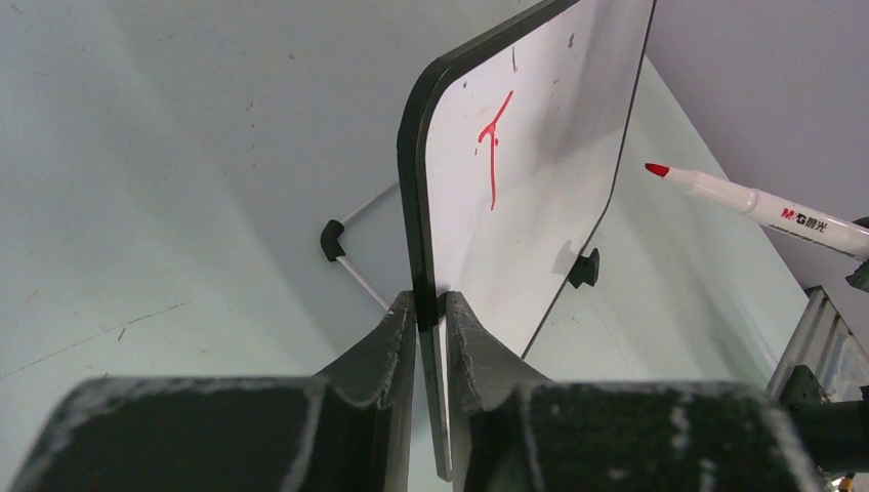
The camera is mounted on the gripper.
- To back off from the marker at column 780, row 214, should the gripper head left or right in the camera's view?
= left
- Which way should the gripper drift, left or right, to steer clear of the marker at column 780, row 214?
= left
